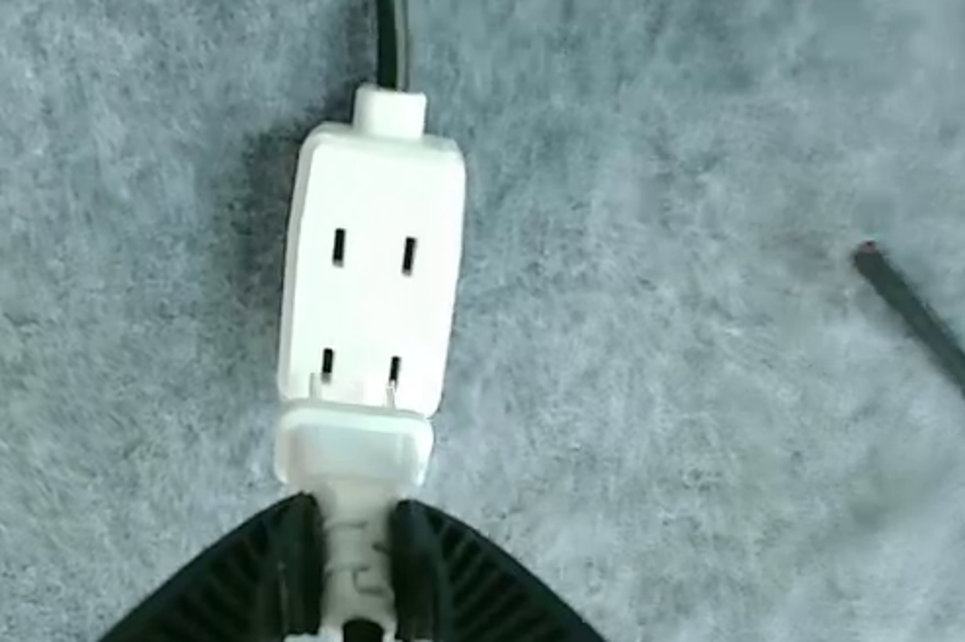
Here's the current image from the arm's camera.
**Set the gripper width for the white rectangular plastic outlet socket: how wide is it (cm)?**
2.8

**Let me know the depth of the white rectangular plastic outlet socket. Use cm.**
14.0

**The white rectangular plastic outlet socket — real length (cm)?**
4.6

